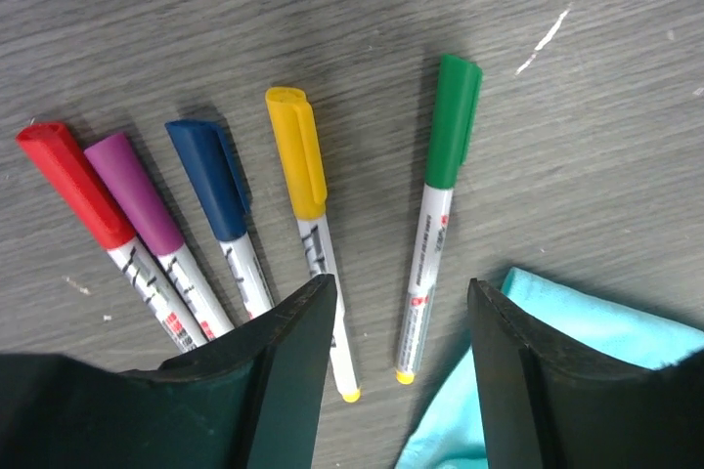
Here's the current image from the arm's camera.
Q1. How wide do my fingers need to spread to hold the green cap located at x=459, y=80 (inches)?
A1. Somewhere near 0.5 inches.

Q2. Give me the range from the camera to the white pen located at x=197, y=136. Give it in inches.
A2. Approximately 4.9 inches.

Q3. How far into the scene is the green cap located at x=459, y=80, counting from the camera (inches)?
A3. Around 4.8 inches.

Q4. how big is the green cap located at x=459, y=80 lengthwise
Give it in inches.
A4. around 1.6 inches

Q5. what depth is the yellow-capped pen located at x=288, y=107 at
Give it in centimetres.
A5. It's roughly 12.1 centimetres from the lens.

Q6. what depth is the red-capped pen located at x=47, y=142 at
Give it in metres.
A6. 0.119 metres or so.

